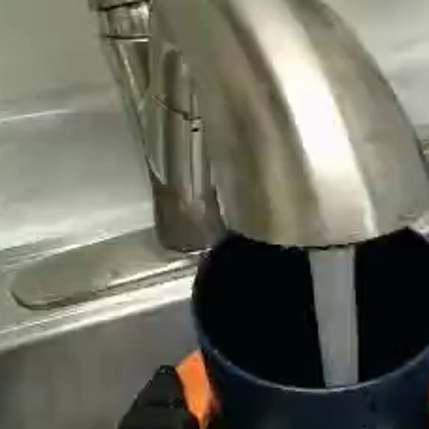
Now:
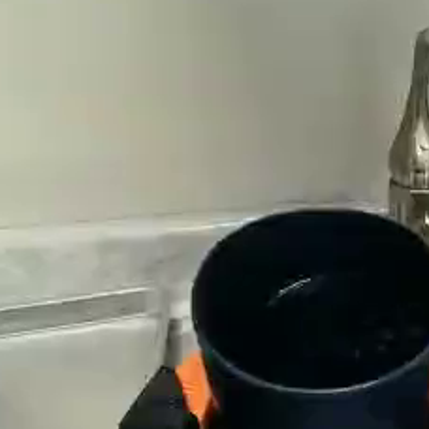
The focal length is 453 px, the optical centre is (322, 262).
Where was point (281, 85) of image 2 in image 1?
out of view
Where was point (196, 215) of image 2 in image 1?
out of view
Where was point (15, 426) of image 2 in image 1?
out of view
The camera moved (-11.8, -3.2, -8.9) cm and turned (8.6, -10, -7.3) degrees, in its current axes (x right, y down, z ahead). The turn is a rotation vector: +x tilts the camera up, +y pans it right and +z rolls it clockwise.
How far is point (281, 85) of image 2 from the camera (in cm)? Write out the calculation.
Same point in image 1: out of view, so can't triangulate
Depth ≈ 41.7 cm
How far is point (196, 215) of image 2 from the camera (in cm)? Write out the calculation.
Same point in image 1: out of view, so can't triangulate
Depth ≈ 46.8 cm
